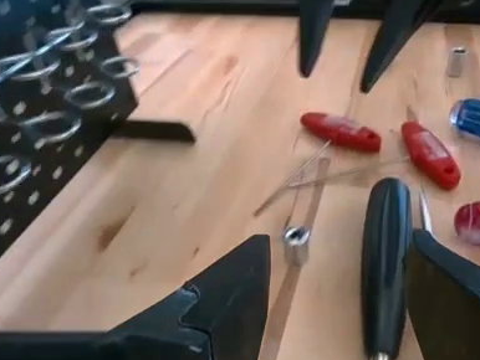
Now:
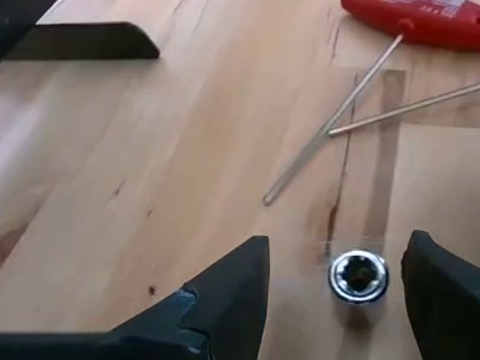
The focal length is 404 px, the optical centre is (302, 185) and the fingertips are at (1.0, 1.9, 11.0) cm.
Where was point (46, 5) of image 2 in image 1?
[132, 109]
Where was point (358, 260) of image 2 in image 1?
[298, 230]
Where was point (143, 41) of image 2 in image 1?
[187, 132]
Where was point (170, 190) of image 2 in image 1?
[204, 208]
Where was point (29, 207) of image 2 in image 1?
[124, 213]
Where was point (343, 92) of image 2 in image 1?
[297, 166]
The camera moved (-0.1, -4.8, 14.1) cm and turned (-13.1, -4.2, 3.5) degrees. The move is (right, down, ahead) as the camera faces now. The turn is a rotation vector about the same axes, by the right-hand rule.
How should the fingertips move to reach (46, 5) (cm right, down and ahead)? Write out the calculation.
Same point in image 1: (132, 109)
Lens distortion: small
With the camera's turn undone = (132, 109) rotated by (13.1, 4.2, -3.5) degrees = (148, 22)
Shift in x = 148 - 46 = 102 px
Pixels from centre = 148 - 302 = -154 px
Depth = (focal length * move right - pixels from centre * move ahead) / shift = (404 * (-0.1) - (-154) * 14.1) / 102 = (-40.4 - (-2171.4)) / 102 = 2131 / 102 = 20.9 cm
Right of the camera: about -13.4 cm
Down from the camera: about -9.4 cm
From the fingertips = (right, down, depth) - fingertips = (-13.4, -9.4, 20.9) - (1.0, 1.9, 11.0) = (-14.4, -11.3, 9.9) cm
Between the fingers? no
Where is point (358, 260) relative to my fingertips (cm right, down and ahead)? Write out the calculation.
Same point in image 1: (298, 230)
Lens distortion: small
With the camera's turn undone = (298, 230) rotated by (13.1, 4.2, -3.5) degrees = (328, 136)
Shift in y = 136 - 260 = -124 px
Pixels from centre = 136 - 185 = -49 px
Depth = (focal length * move down - pixels from centre * move ahead) / shift = (404 * (-4.8) - (-49) * 14.1) / (-124) = (-1939.2 - (-690.9)) / (-124) = -1248.3 / (-124) = 10.1 cm
Right of the camera = (x - centre x) * depth / focal length = (358 - 302) * 10.1 / 404 = 1.4 cm
Down from the camera = (y - centre y) * depth / focal length = (260 - 185) * 10.1 / 404 = 1.9 cm
From the fingertips = (right, down, depth) - fingertips = (1.4, 1.9, 10.1) - (1.0, 1.9, 11.0) = (0.4, 0.0, -0.9) cm
Between the fingers? yes
